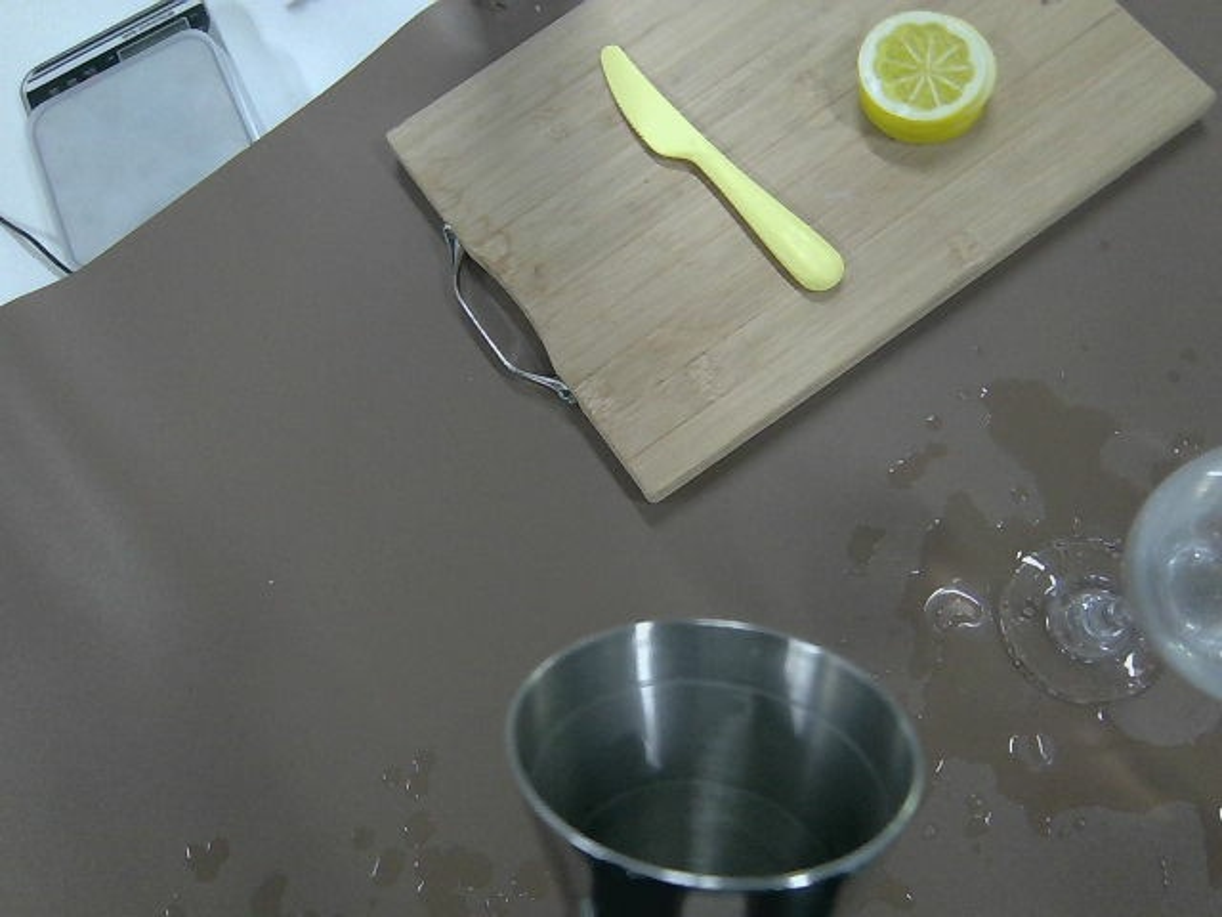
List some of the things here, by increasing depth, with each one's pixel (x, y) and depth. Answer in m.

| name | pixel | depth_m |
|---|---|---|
| clear wine glass | [1089, 619] | 0.377 |
| yellow lemon half | [923, 77] | 0.410 |
| yellow knife | [789, 239] | 0.411 |
| wooden cutting board | [676, 337] | 0.414 |
| gray digital scale | [130, 117] | 0.588 |

